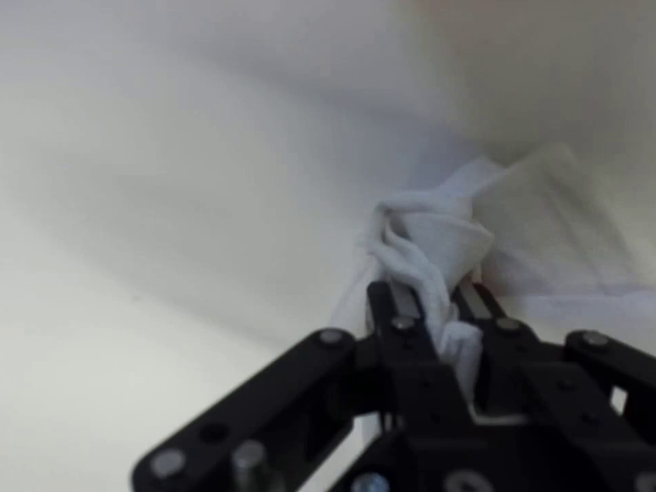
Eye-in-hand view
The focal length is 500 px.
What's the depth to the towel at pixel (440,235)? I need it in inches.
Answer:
6.2 inches.
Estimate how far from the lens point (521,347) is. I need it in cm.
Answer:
12.1 centimeters.
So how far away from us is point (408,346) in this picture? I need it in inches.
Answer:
4.7 inches.
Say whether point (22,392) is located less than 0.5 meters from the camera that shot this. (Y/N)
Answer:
Y.
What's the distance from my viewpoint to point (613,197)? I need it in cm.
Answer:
16.9 centimeters.
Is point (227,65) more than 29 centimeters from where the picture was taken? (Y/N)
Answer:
N.
